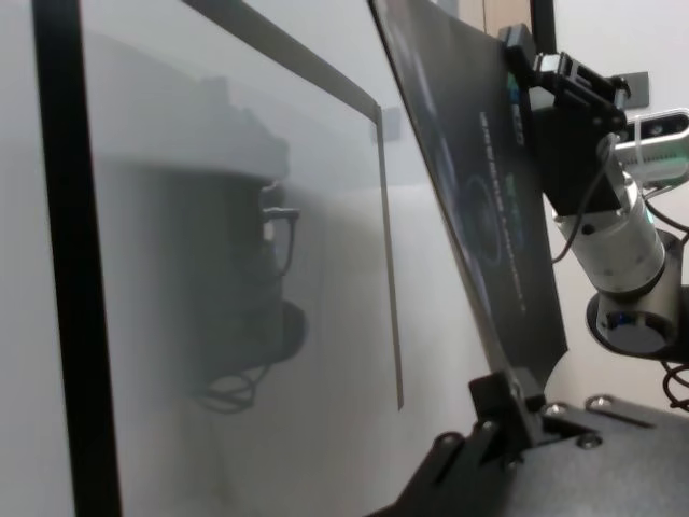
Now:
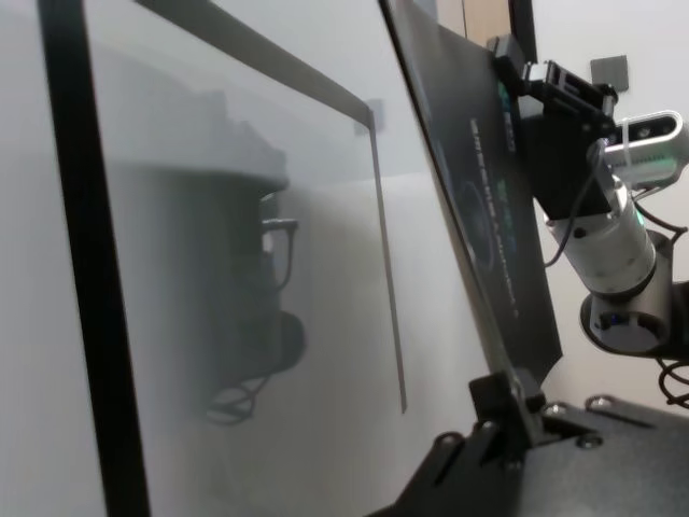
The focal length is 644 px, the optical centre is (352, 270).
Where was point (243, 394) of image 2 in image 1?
[244, 383]
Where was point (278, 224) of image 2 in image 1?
[279, 213]
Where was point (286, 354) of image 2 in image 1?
[285, 345]
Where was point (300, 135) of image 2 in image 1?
[305, 126]
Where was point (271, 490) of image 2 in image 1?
[266, 480]
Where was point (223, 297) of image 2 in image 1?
[222, 284]
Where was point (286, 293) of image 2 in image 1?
[288, 282]
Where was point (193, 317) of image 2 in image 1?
[191, 302]
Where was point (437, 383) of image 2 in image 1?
[437, 383]
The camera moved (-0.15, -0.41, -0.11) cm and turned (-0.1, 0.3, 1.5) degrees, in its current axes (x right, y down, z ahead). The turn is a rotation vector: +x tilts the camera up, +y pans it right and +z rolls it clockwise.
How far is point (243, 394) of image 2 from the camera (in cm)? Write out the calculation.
In image 1: (244, 383)
Lens distortion: small
Without the rotation = (244, 383) rotated by (0.1, -0.3, -1.5) degrees = (244, 385)
Disparity in y = 385 − 394 = -9 px, too small to triangulate
Depth ≈ 24.3 cm
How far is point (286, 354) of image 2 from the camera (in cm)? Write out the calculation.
In image 1: (285, 345)
Lens distortion: small
Without the rotation = (285, 345) rotated by (0.1, -0.3, -1.5) degrees = (284, 346)
Disparity in y = 346 − 354 = -8 px, too small to triangulate
Depth ≈ 28.2 cm
